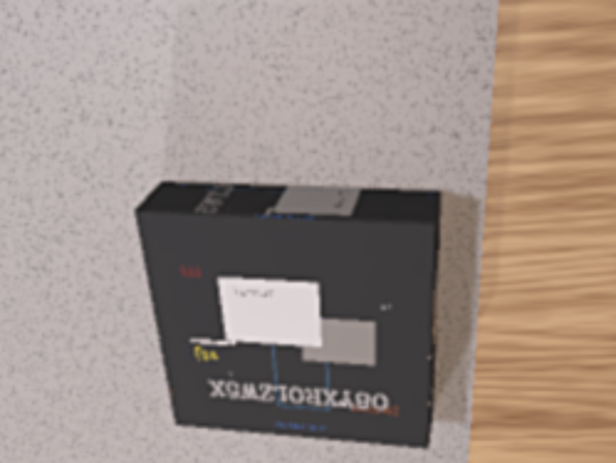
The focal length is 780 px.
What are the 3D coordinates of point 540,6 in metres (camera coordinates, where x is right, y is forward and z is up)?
(0.069, 0.237, 0.066)

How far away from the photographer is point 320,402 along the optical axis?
0.935 ft

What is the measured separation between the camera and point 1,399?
1.173 feet

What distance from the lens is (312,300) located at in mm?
266

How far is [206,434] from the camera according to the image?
1.118ft

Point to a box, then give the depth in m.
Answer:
(295, 308), 0.269 m

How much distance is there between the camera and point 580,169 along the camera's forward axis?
0.255m

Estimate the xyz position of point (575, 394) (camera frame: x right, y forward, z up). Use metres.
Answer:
(0.103, 0.292, -0.063)

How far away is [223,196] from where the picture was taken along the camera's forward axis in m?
0.272

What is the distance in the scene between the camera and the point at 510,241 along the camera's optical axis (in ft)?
0.888

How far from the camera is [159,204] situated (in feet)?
0.882
